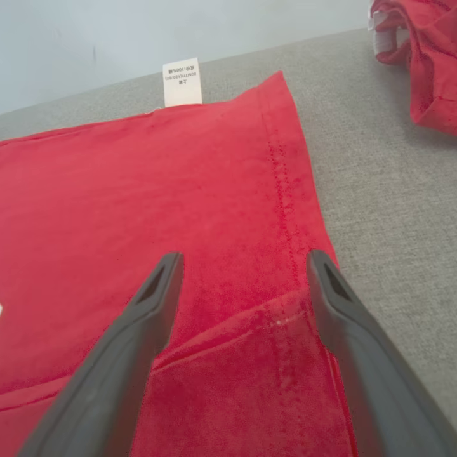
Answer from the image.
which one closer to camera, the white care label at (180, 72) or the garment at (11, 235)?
The garment.
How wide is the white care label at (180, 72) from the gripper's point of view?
~2.6 centimeters.
